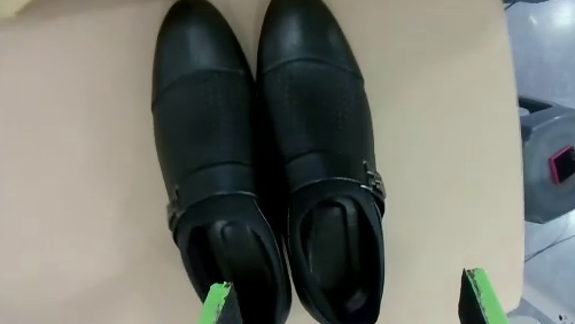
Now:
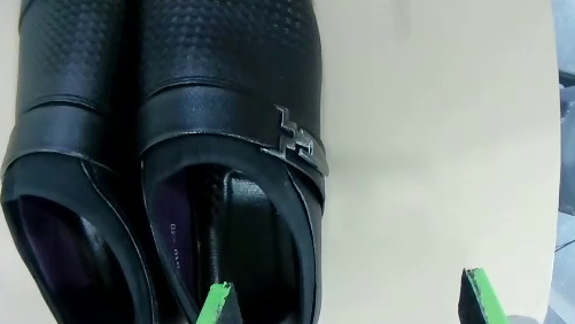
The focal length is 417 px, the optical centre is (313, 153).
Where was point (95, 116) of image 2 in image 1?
[249, 168]
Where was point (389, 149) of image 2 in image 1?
[410, 181]
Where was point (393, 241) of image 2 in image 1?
[413, 242]
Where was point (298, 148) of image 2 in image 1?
[376, 184]
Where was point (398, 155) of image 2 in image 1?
[415, 184]
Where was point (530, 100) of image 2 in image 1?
[499, 142]
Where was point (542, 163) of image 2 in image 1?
[509, 183]
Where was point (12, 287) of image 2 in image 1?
[116, 303]
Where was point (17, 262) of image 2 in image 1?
[126, 281]
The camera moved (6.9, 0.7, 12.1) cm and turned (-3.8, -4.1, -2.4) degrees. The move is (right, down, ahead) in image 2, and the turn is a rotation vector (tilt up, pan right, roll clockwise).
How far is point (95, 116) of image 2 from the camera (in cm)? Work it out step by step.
Match in image 1: (249, 168)
Lens distortion: too large to triangulate
Estimated depth ≈ 15.8 cm
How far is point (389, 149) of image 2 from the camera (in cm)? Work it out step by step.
Match in image 1: (410, 181)
Lens distortion: small
Corrected for the turn = (410, 181) rotated by (3.8, 4.1, 2.4) degrees = (441, 158)
Parallax in x = 441 - 389 = 52 px
Pixels from centre = 441 - 313 = 128 px
Depth = (focal length × move right - pixels from centre × move ahead) / parallax = (417 × 6.9 - 128 × 12.1) / 52 = (2877.3 - 1548.8) / 52 = 1328.5 / 52 = 25.5 cm
